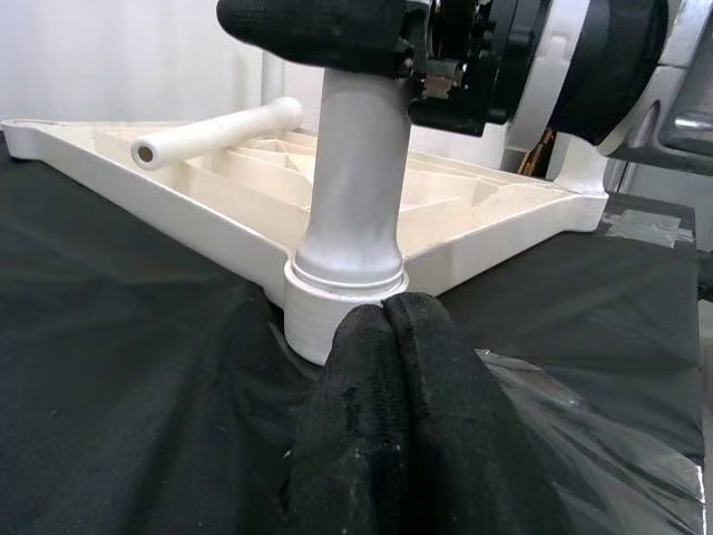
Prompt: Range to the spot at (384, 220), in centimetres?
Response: Approximately 17.3 centimetres.

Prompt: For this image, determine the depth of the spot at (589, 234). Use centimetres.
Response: Around 42.5 centimetres.

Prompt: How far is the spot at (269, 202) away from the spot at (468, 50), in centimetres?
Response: 17.6 centimetres

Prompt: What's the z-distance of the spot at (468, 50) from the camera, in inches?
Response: 4.9 inches or so.

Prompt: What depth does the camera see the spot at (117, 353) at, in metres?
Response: Roughly 0.178 metres from the viewpoint.

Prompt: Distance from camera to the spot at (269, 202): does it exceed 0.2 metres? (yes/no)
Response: yes

